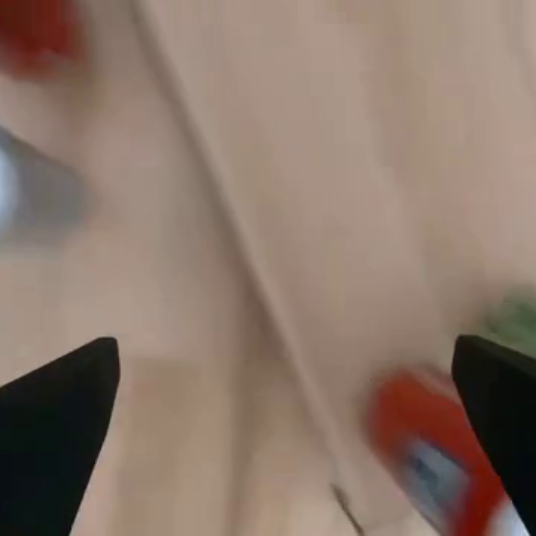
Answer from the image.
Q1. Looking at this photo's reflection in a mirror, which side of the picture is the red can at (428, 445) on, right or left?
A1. left

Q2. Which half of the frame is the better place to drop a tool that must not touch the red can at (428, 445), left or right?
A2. left

